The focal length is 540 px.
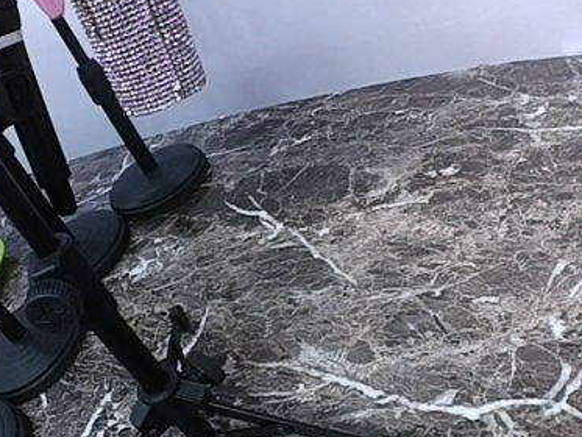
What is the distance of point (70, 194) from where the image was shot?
0.456m

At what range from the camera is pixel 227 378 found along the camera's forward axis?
317 millimetres

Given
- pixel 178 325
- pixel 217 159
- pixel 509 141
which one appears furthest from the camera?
pixel 217 159

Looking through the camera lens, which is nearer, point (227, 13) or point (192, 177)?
point (192, 177)

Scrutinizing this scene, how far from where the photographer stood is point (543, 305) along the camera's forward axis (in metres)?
0.282

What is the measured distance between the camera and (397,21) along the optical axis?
1.736ft

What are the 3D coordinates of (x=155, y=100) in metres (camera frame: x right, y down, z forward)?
(-0.050, -0.045, 0.193)

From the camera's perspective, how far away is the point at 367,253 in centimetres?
36.3

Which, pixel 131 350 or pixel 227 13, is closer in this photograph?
pixel 131 350

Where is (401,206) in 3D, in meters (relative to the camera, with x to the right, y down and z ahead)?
(0.081, -0.009, 0.387)

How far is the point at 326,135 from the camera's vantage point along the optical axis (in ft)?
1.645

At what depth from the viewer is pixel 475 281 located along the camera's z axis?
313 mm

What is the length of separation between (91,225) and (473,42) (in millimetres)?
432

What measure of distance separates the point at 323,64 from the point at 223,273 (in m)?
0.294

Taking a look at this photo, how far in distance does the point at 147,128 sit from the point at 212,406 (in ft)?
1.645

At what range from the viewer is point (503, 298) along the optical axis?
0.296m

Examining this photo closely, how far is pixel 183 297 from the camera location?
1.283 feet

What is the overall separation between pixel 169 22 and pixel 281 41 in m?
0.405

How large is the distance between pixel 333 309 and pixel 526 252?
0.129 meters

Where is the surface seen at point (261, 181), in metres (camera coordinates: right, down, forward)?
(-0.026, -0.032, 0.475)

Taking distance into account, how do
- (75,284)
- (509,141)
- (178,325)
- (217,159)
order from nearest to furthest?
(75,284), (178,325), (509,141), (217,159)

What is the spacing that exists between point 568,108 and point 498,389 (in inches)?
10.69

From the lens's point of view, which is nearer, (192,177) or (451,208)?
(451,208)
